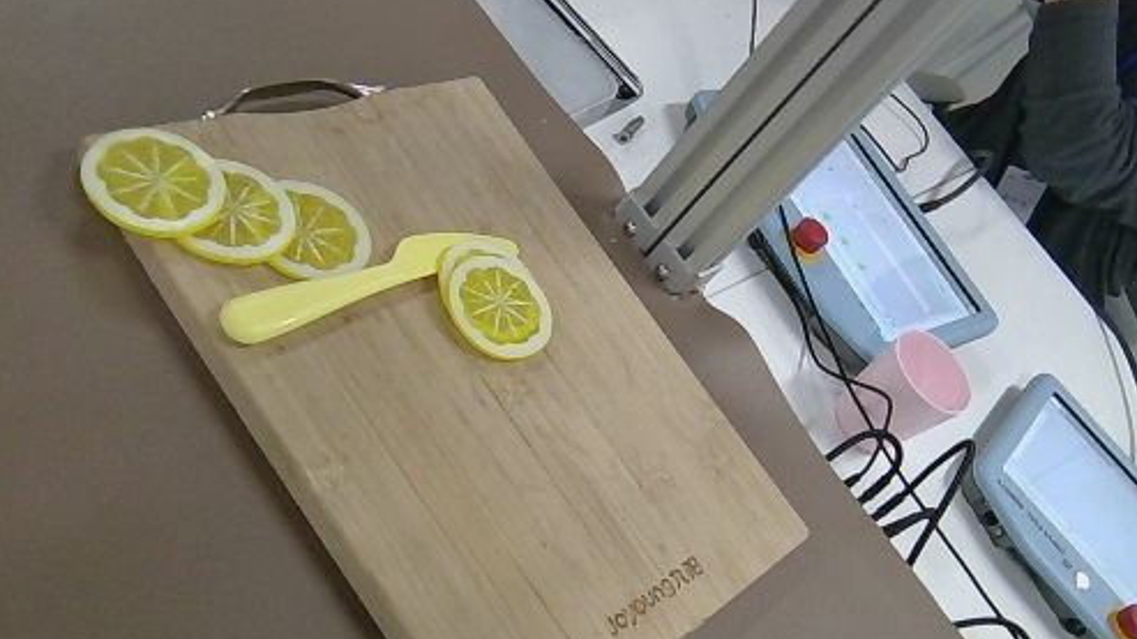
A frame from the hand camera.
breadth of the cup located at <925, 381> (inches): 2.5
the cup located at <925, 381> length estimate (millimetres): 102
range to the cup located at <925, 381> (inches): 31.2
